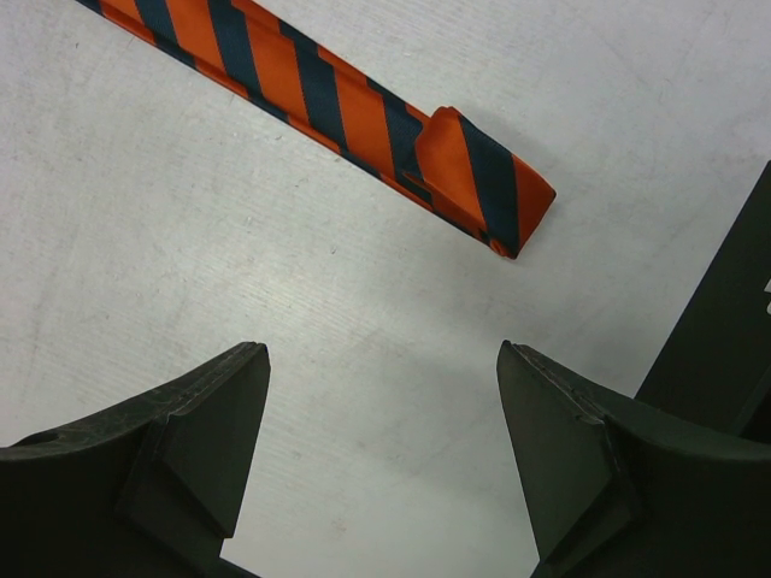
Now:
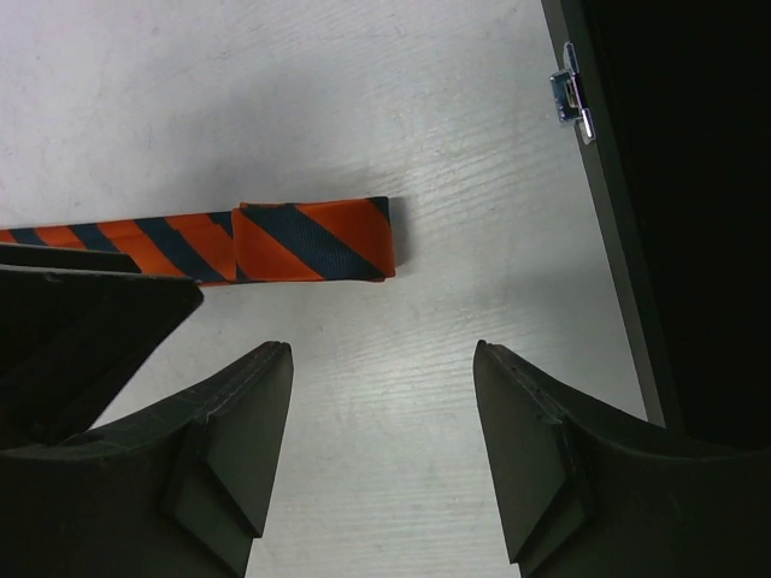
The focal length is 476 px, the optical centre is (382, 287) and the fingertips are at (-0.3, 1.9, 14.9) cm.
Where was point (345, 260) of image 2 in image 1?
[506, 225]
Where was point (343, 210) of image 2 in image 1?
[537, 185]
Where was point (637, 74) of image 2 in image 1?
out of view
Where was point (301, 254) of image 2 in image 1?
[483, 204]
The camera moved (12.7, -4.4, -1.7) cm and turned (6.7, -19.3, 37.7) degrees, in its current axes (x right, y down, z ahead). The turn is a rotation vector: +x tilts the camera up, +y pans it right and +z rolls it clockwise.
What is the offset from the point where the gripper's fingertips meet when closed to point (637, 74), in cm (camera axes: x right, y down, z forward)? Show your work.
Match in image 1: out of view, so can't triangulate
Depth by eye ≈ 16.4 cm
Right of the camera ≈ 8.9 cm
Down from the camera ≈ -7.5 cm
Offset = (right, down, depth) - fingertips = (8.9, -7.5, 16.4) - (-0.3, 1.9, 14.9) = (9.2, -9.4, 1.5) cm
Between the fingers? no
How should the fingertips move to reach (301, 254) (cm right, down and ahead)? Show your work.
Match in image 1: (483, 204)
Lens distortion: small
Corrected for the turn = (483, 204) rotated by (-6.7, 19.3, -37.7) degrees = (589, 148)
Shift in x = 589 - 301 = 288 px
Pixels from centre = 589 - 382 = 207 px
Depth = (focal length × move right - pixels from centre × move ahead) / shift = (476 × 12.7 - 207 × (-1.7)) / 288 = (6045.2 - (-351.9)) / 288 = 6397.1 / 288 = 22.2 cm
Right of the camera = (x - centre x) × depth / focal length = (301 - 382) × 22.2 / 476 = -3.8 cm
Down from the camera = (y - centre y) × depth / focal length = (254 - 287) × 22.2 / 476 = -1.5 cm
Offset = (right, down, depth) - fingertips = (-3.8, -1.5, 22.2) - (-0.3, 1.9, 14.9) = (-3.5, -3.4, 7.3) cm
Between the fingers? no
